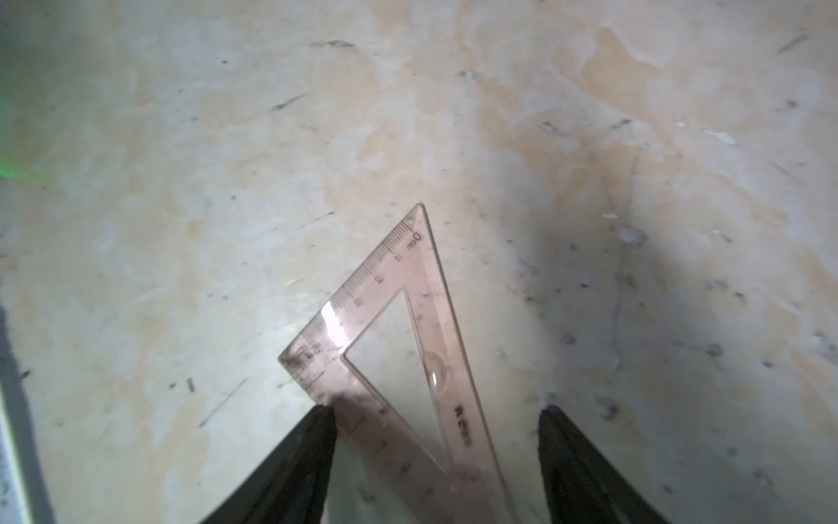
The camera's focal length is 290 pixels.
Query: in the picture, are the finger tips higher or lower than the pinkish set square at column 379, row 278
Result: Lower.
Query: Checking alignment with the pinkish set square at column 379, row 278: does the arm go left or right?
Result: Left.
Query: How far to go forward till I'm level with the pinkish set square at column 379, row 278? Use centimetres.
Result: ~2.5 centimetres.
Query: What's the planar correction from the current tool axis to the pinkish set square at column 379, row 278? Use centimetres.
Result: 1.9 centimetres left, then 3.6 centimetres up.
